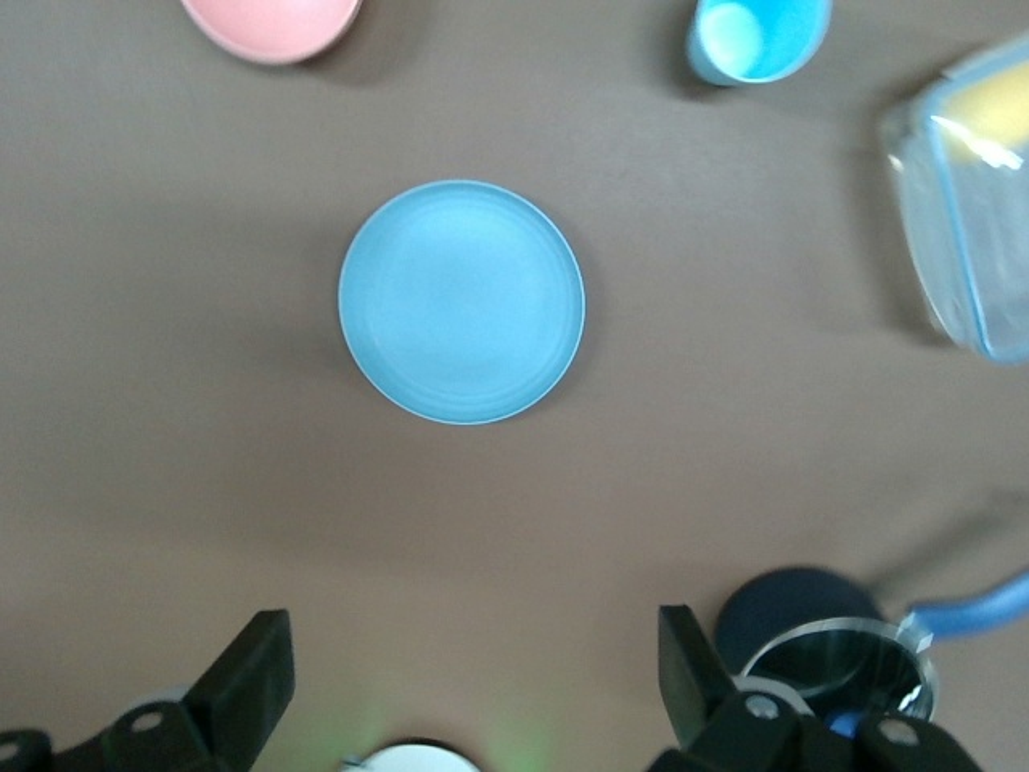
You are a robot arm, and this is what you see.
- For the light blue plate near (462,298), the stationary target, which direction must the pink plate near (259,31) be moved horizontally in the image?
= right
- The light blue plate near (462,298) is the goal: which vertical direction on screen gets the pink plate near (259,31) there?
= down
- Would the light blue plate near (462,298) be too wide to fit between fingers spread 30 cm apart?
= no
